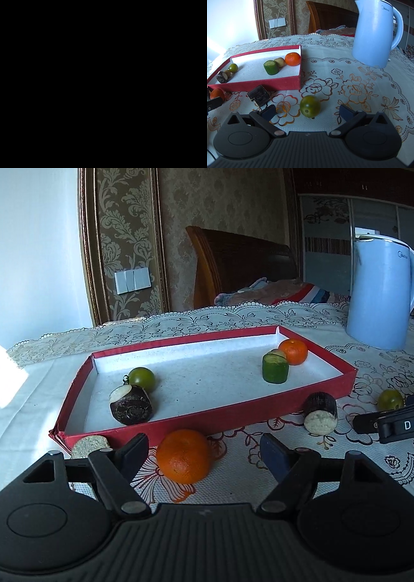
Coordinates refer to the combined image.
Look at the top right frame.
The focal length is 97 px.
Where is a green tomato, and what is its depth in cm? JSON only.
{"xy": [310, 106], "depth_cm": 12.9}
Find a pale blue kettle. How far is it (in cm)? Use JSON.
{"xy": [374, 33], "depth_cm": 21.0}
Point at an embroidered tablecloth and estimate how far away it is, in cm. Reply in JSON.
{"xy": [355, 82], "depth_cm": 19.9}
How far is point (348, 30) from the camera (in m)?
1.180
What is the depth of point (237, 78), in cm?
23.5
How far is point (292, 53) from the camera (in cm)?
25.1
